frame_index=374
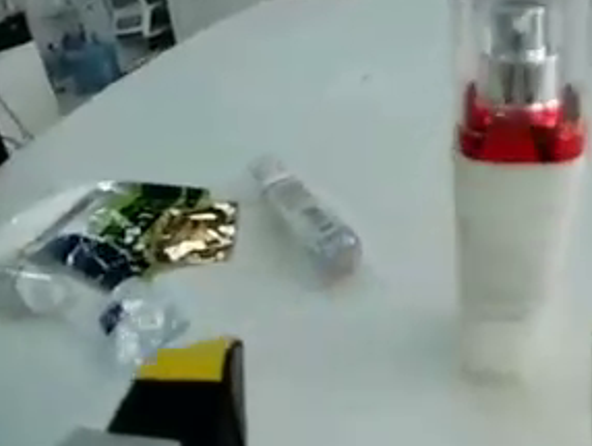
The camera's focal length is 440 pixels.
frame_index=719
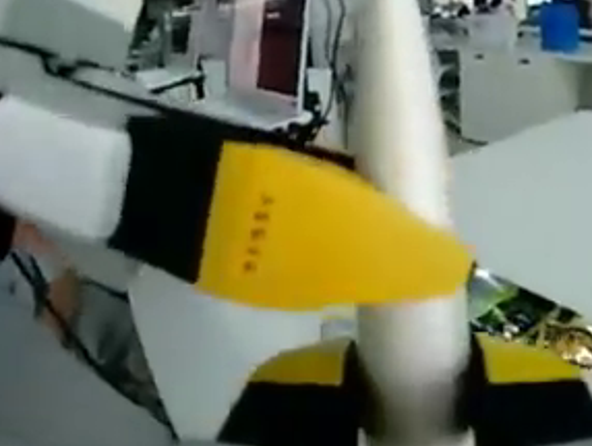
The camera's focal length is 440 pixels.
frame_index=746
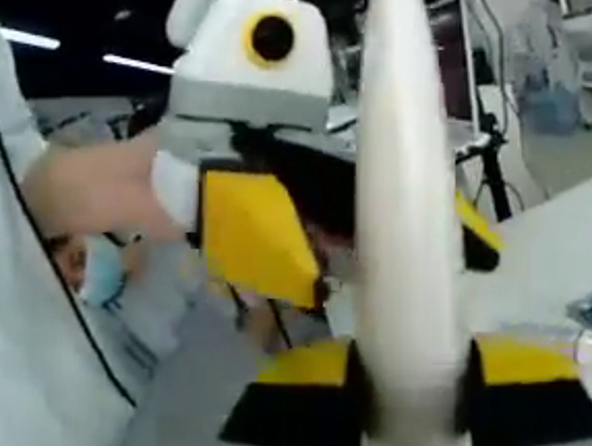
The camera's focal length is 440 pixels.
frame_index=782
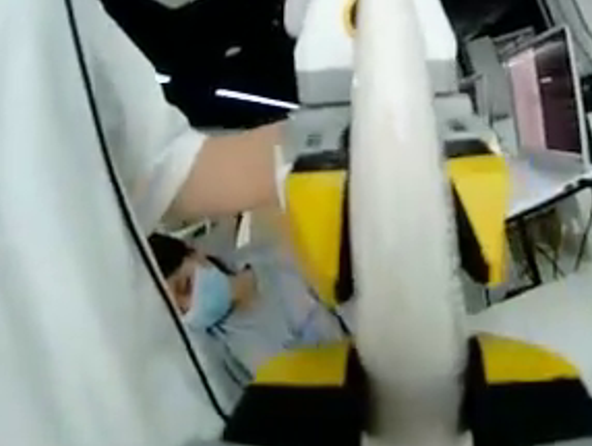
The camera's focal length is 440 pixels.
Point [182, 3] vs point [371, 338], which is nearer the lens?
Point [371, 338]

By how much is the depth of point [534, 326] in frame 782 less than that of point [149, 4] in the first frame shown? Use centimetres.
239.6 centimeters

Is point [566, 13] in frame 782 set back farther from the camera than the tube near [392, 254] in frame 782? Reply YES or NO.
YES

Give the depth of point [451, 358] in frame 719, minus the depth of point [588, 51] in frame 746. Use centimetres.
-259.1 centimeters

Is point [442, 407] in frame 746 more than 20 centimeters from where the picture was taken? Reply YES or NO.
NO

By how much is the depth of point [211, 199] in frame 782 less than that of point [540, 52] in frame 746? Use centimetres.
294.9 centimeters

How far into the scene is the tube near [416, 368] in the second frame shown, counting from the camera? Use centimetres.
9.2 centimeters

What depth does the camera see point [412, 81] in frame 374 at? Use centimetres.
44.2 centimeters

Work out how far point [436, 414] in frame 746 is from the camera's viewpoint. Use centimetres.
9.5 centimeters

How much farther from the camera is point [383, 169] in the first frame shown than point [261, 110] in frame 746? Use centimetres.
12.9 centimeters

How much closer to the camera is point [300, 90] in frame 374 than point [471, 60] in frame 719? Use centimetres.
224.2 centimeters

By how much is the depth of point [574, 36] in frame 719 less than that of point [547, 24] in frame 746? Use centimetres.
90.2 centimeters

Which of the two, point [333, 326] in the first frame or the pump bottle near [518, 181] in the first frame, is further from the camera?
Point [333, 326] in the first frame

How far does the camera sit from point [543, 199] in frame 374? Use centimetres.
10.7 centimeters

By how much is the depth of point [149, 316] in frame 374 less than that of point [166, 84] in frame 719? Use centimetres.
109.2 centimeters

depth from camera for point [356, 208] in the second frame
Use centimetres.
7.8 centimeters

